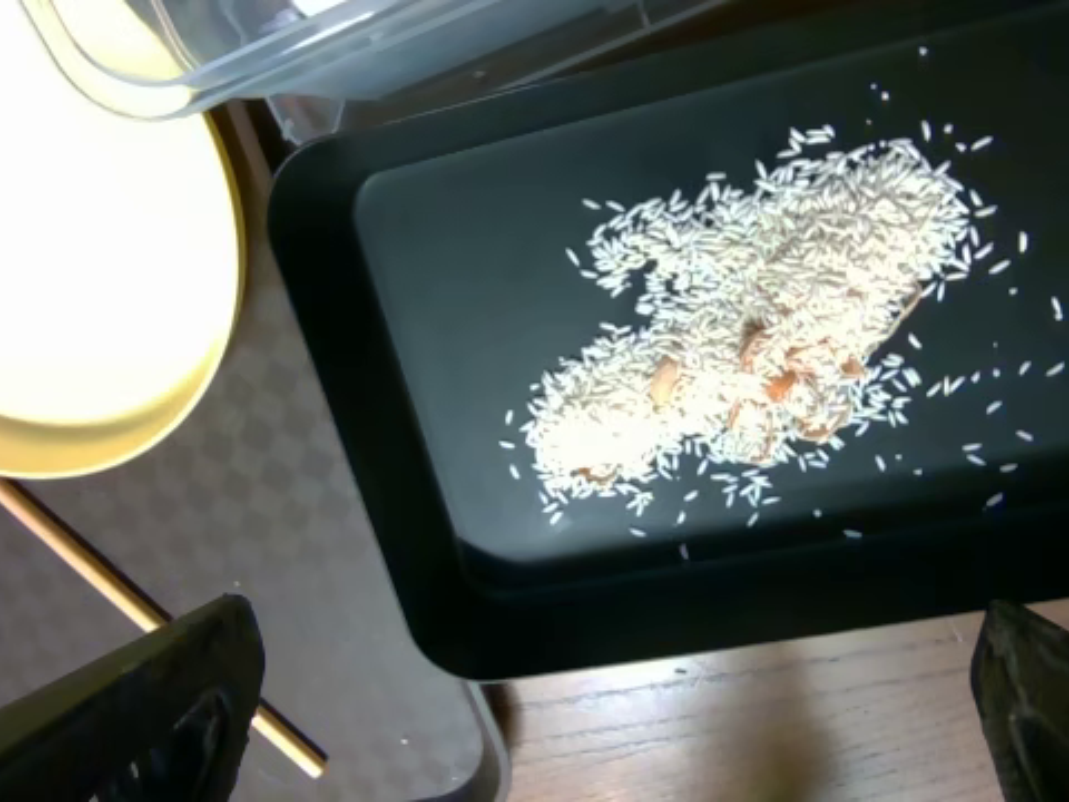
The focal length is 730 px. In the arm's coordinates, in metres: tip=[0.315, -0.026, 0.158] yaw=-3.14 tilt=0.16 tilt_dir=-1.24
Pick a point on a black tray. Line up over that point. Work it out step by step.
Black tray: pixel (428, 214)
Spot straight below the gripper: (636, 370)
Offset right in the image ~ -0.071 m
Offset up in the image ~ 0.053 m
Image right, in the arm's axes = (cos(yaw), sin(yaw)) = (cos(-3.14), sin(-3.14)) = (-1.000, -0.002)
Image up, in the arm's axes = (-sin(yaw), cos(yaw)) = (0.002, -1.000)
Move = offset right * image right + offset up * image up = -0.071 * (-1.000, -0.002) + 0.053 * (0.002, -1.000) = (0.071, -0.053) m
Goal = tip + move = (0.315, -0.026) + (0.071, -0.053) = (0.386, -0.079) m
Distance to move = sqrt(0.071**2 + (-0.053)**2) = 0.089 m
Lined up before the move (within 0.02 m)? 0.089 >= 0.02, so no
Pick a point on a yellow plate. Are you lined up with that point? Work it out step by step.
Yellow plate: pixel (72, 237)
Spot straight below the gripper: (636, 370)
Offset right in the image ~ -0.203 m
Offset up in the image ~ 0.045 m
Image right, in the arm's axes = (cos(yaw), sin(yaw)) = (cos(-3.14), sin(-3.14)) = (-1.000, -0.002)
Image up, in the arm's axes = (-sin(yaw), cos(yaw)) = (0.002, -1.000)
Move = offset right * image right + offset up * image up = -0.203 * (-1.000, -0.002) + 0.045 * (0.002, -1.000) = (0.203, -0.045) m
Goal = tip + move = (0.315, -0.026) + (0.203, -0.045) = (0.518, -0.071) m
Distance to move = sqrt(0.203**2 + (-0.045)**2) = 0.208 m
Lined up (within 0.02 m)? 0.208 >= 0.02, so no
